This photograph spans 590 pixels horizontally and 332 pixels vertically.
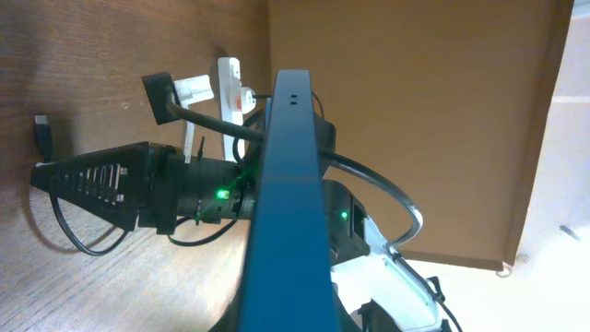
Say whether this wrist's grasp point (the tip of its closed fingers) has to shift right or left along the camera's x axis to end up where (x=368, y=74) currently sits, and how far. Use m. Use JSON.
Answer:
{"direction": "right", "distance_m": 0.216}

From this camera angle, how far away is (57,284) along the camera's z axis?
0.874 feet

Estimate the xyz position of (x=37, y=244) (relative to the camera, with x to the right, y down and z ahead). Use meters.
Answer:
(-0.216, 0.065, 0.248)

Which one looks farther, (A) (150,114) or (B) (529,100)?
(B) (529,100)

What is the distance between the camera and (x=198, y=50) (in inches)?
19.61

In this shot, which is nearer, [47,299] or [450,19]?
[47,299]

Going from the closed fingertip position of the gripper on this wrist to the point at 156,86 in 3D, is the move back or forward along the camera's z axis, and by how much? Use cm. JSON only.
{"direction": "forward", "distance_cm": 14.5}

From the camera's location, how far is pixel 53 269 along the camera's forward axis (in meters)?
0.26

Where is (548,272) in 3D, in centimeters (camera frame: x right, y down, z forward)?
(214.3, 89.7, 251.3)

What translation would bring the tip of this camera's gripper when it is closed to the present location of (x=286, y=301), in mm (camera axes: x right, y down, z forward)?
(-1, -6, -34)

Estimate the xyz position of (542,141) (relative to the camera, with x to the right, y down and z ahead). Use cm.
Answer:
(68.6, -7.0, 82.2)

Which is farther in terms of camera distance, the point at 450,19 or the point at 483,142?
the point at 483,142

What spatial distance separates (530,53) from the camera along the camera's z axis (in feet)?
2.58

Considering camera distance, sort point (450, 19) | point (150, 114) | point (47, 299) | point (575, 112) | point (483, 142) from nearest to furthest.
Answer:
point (47, 299) < point (150, 114) < point (450, 19) < point (483, 142) < point (575, 112)

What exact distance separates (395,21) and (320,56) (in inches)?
8.94

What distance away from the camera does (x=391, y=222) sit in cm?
100.3

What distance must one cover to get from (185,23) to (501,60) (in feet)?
2.65

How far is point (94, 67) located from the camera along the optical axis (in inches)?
11.71

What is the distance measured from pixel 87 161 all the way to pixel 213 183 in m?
0.10

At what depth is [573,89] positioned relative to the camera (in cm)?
212.3

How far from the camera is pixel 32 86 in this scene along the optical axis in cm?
24.0

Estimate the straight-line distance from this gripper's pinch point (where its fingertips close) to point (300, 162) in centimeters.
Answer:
3.5

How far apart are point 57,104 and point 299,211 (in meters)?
0.28

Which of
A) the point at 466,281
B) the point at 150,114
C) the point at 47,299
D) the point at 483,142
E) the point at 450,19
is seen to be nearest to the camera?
the point at 47,299

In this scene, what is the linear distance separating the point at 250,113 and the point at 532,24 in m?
0.77

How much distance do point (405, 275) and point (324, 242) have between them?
301 mm

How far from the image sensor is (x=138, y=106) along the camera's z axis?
362 millimetres
